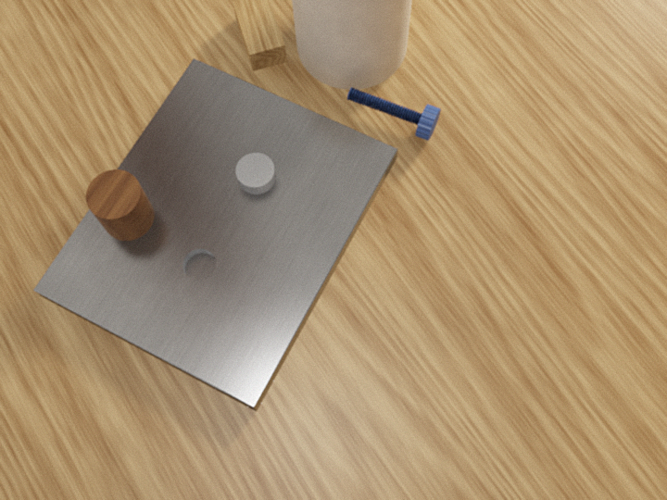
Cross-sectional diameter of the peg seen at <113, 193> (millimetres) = 28 mm
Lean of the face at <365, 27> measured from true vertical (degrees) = 0°
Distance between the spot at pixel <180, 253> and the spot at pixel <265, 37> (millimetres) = 140 mm
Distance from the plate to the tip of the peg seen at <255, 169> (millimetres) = 9 mm
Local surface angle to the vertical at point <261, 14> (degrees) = 90°
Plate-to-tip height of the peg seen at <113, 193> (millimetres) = 29 mm
